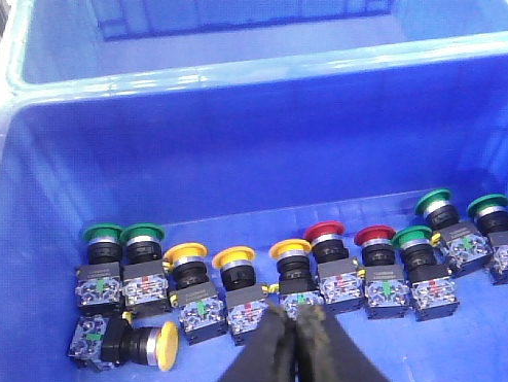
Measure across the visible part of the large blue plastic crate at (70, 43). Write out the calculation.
True span ≈ 33.5 cm
Opposite edges: (11, 46), (436, 46)
Span in the image = 436 - 11 = 425 px
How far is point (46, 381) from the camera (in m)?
0.345
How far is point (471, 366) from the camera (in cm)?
40.8
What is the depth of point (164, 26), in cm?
67.9
